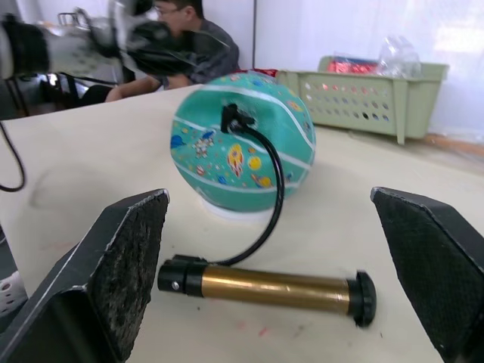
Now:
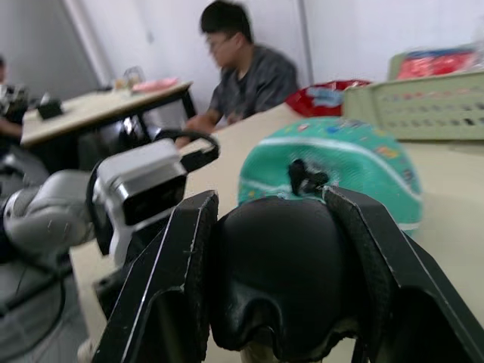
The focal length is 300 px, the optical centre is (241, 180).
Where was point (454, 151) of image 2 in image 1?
[352, 138]
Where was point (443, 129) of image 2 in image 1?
[347, 119]
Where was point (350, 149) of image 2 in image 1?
[269, 99]
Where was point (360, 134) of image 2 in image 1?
[278, 90]
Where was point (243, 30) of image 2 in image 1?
[194, 5]
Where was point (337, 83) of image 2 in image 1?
[274, 71]
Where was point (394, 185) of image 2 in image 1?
[296, 132]
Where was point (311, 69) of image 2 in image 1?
[253, 55]
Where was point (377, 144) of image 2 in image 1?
[290, 99]
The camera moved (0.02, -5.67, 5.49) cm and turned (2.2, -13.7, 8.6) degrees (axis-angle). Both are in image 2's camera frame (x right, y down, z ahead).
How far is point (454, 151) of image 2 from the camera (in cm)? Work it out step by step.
Match in image 1: (352, 138)
Lens distortion: small
Corrected for the turn = (352, 138) rotated by (-2.2, 13.7, -8.6) degrees = (434, 121)
Parallax in y = 121 - 151 = -30 px
Pixels from centre = 121 - 180 = -59 px
Depth = (focal length * move down - pixels from centre * move ahead) / parallax = (300 * (-5.67) - (-59) * 5.49) / (-30) = (-1701 - (-323.91)) / (-30) = -1377.09 / (-30) = 45.9 cm
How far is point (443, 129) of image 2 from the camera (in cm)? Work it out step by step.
Match in image 1: (347, 119)
Lens distortion: small
Corrected for the turn = (347, 119) rotated by (-2.2, 13.7, -8.6) degrees = (424, 102)
Parallax in y = 102 - 129 = -27 px
Pixels from centre = 102 - 180 = -78 px
Depth = (focal length * move down - pixels from centre * move ahead) / parallax = (300 * (-5.67) - (-78) * 5.49) / (-27) = (-1701 - (-428.22)) / (-27) = -1272.78 / (-27) = 47.1 cm
